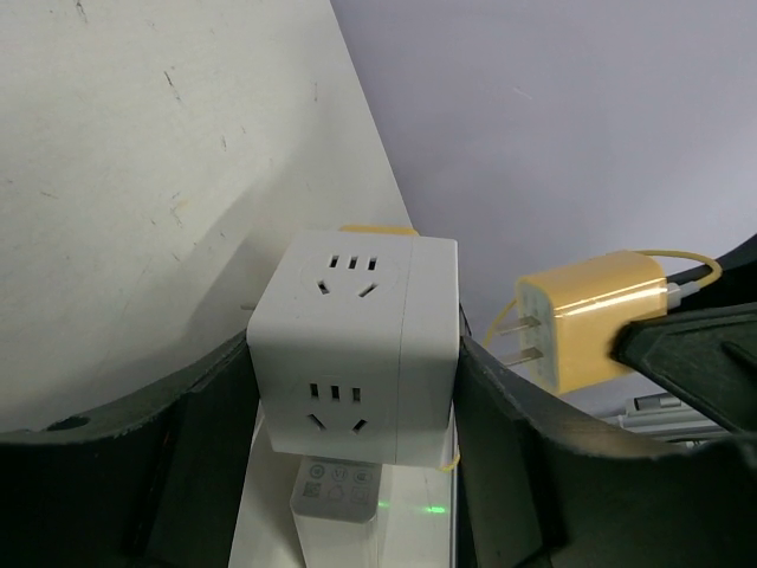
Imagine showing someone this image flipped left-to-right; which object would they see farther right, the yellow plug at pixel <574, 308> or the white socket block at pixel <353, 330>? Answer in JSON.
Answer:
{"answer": "the white socket block"}
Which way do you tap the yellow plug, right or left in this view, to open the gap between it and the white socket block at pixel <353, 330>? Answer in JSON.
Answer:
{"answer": "right"}
